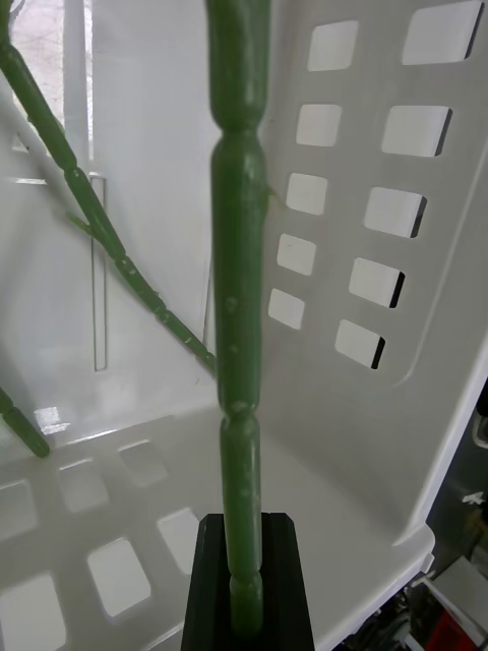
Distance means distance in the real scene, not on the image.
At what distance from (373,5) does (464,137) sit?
55mm

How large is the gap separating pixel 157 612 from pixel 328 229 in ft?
0.464

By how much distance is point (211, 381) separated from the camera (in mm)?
199

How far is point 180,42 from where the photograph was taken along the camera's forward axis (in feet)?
0.432

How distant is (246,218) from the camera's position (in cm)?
5.1

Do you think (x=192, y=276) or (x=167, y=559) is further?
(x=192, y=276)

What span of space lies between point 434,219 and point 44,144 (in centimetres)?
12.2

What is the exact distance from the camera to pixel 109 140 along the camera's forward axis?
130 millimetres

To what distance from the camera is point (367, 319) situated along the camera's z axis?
0.486ft

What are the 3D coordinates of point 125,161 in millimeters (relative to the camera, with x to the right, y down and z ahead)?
(-39, -57, 136)

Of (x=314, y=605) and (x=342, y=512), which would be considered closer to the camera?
(x=314, y=605)

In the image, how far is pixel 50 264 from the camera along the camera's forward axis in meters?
0.135

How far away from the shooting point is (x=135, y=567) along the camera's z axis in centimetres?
13.0

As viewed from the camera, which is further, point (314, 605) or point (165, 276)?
point (165, 276)

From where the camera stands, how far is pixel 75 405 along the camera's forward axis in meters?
0.160

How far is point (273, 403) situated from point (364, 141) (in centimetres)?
11.8

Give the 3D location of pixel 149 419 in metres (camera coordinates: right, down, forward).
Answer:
(-0.041, 0.043, 0.185)

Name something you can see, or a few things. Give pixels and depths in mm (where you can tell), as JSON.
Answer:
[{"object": "white slotted box", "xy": [408, 336], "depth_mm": 137}, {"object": "green stem", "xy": [239, 306]}]
